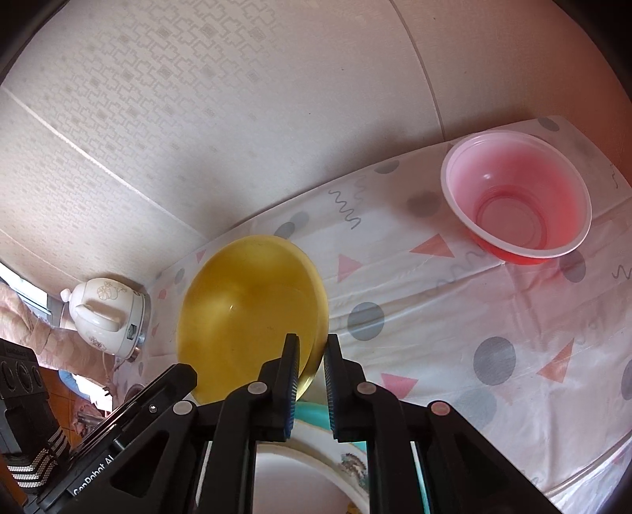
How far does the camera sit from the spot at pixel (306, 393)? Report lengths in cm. 18 centimeters
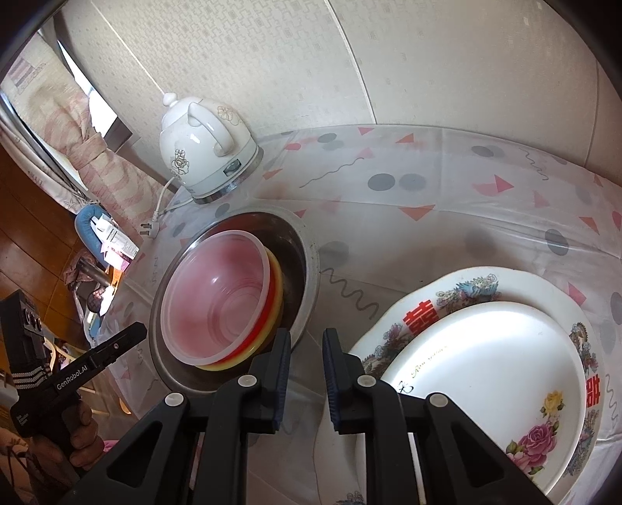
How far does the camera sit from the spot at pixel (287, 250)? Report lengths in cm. 18 centimeters
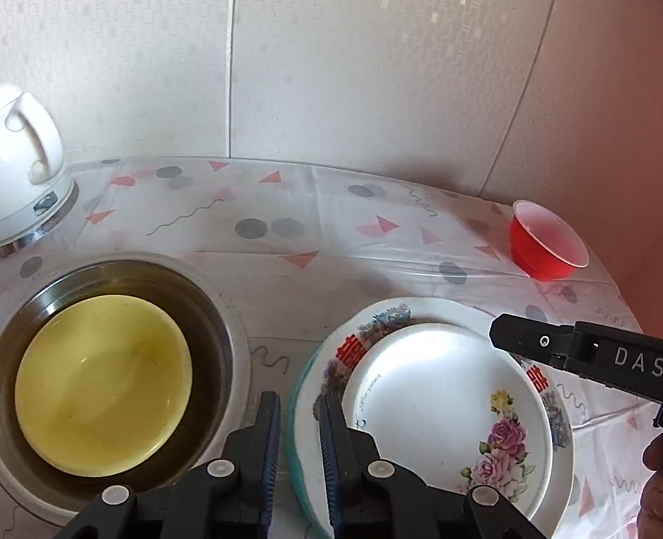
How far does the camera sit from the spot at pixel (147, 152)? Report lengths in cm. 38 centimeters
